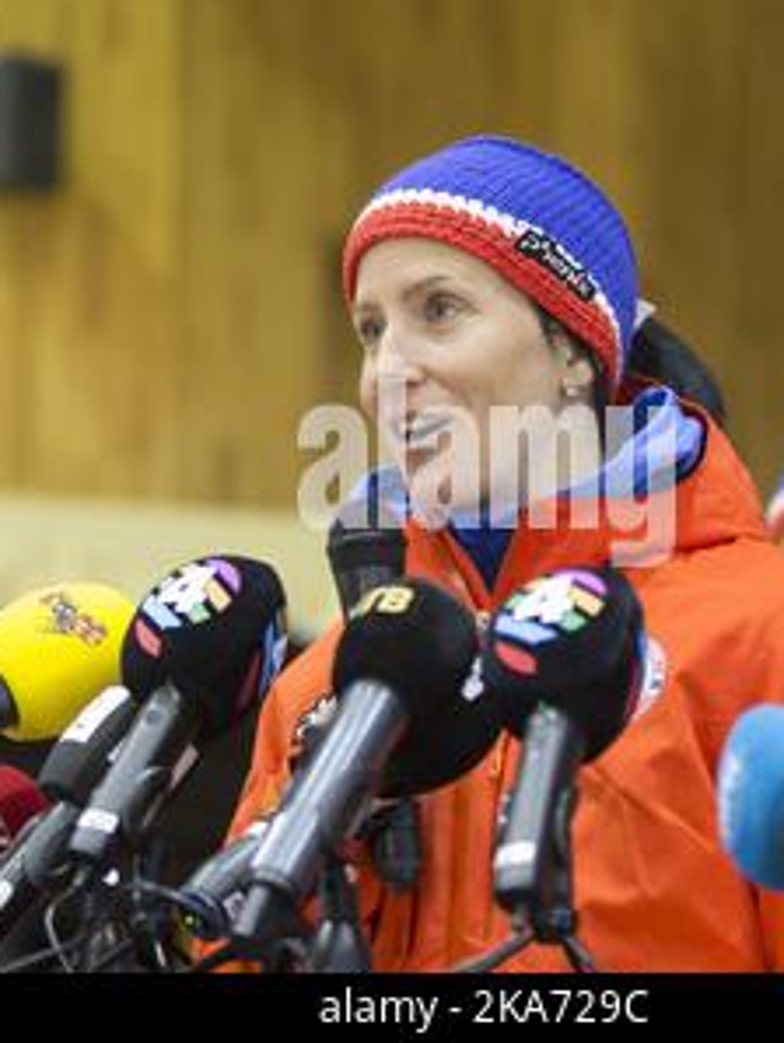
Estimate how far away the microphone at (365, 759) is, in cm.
573.3
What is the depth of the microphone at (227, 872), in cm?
576.4
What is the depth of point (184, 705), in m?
5.85
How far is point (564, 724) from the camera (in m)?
5.71
